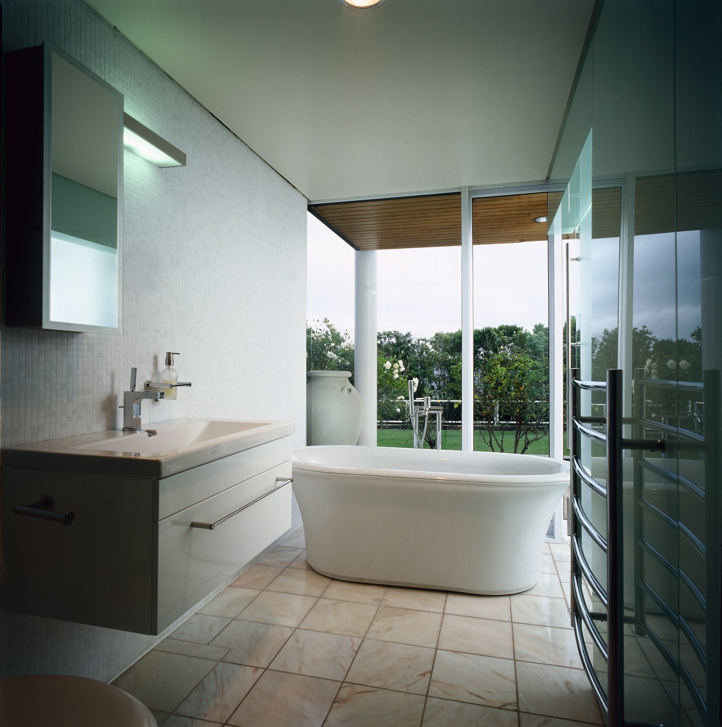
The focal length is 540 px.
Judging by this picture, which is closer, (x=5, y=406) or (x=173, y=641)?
(x=5, y=406)

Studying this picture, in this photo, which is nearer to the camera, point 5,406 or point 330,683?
point 5,406

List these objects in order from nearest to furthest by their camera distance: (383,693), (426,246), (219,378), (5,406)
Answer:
(5,406), (383,693), (219,378), (426,246)

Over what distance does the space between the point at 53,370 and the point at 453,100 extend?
7.33ft

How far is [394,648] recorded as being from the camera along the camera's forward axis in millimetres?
2338

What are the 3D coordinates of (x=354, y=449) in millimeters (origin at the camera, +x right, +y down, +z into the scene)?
(-47, 626, 3918)

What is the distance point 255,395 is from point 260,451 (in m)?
1.27

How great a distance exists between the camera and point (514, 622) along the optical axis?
2594 mm

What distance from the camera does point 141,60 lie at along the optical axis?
2.33m

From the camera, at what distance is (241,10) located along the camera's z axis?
2047 millimetres

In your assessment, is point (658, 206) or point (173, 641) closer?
point (658, 206)

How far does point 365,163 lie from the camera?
11.8 ft

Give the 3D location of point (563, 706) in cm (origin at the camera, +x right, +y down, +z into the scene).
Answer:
(74, 125, 195)

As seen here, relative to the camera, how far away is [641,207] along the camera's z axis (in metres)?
1.35

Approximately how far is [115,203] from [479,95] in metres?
1.83

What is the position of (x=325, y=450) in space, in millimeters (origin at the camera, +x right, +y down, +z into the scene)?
(-255, 632, 3883)

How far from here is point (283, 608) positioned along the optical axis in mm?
2699

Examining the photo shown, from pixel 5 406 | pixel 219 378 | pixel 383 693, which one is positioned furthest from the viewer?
pixel 219 378

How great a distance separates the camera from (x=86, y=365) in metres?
2.00

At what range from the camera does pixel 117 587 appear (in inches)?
59.7

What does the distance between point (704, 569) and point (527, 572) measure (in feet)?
6.87

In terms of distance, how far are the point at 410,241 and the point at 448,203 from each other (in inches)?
16.1

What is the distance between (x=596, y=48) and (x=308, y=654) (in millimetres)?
2657
